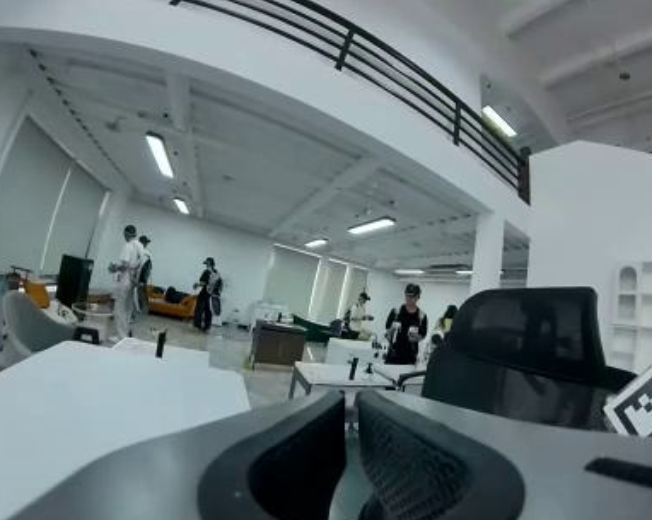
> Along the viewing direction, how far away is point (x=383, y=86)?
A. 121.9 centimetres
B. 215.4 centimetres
B. 215.4 centimetres
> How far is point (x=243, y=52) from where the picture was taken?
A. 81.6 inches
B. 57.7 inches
B. 57.7 inches
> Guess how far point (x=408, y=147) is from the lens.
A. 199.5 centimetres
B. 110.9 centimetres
A. 199.5 centimetres
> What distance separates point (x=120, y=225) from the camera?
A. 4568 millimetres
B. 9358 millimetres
A. 4568 millimetres
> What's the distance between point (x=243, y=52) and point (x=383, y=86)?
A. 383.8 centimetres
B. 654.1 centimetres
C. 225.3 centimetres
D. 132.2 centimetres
D. 132.2 centimetres
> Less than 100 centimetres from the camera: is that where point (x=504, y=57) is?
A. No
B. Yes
A. No
